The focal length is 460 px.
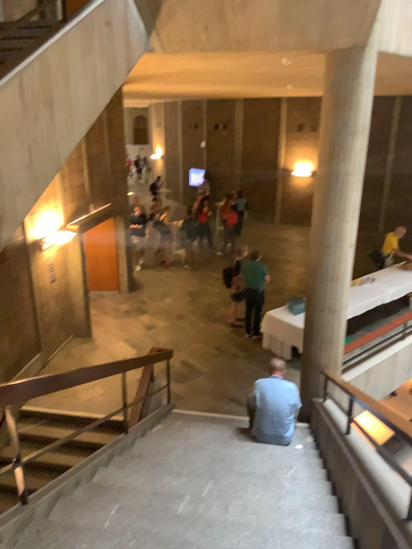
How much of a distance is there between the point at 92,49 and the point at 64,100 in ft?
2.14

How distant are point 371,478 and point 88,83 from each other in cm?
341

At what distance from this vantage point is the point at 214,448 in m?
4.35

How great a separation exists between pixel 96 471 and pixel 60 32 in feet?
10.4

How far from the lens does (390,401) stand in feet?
8.71

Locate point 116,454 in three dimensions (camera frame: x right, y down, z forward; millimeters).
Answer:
(-763, 1592, 3896)

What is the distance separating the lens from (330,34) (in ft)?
14.5

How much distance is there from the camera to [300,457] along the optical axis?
422 centimetres

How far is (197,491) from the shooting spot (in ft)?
10.8

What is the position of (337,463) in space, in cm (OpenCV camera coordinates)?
(104, 153, 358)

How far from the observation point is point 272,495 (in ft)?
10.8

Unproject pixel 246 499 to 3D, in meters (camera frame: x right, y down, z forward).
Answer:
(0.29, 1.61, 3.18)

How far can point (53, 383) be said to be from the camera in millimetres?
2727

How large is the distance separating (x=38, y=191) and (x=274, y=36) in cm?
308

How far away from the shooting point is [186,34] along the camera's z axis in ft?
15.9

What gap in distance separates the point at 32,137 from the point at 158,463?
2.72 meters

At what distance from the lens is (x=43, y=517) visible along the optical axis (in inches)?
107
